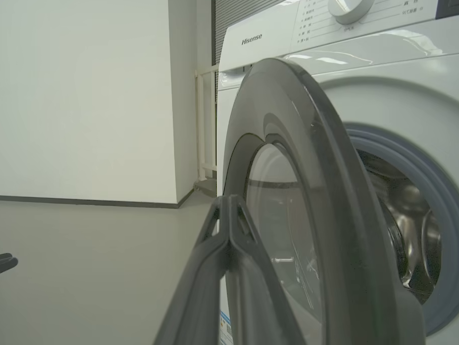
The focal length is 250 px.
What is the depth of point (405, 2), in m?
0.258
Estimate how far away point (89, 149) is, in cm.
159.5
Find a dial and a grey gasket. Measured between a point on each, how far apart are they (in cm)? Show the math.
Dial: at (353, 1), depth ≈ 29.3 cm
Grey gasket: at (445, 183), depth ≈ 25.7 cm
Difference across the image ≈ 23.2 cm
Depth difference = 29.3 - 25.7 = 3.6 cm
Straight-line distance = sqrt(difference across the image^2 + depth difference^2) = sqrt(23.2^2 + 3.6^2) = 23.5 cm
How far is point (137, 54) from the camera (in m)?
1.532
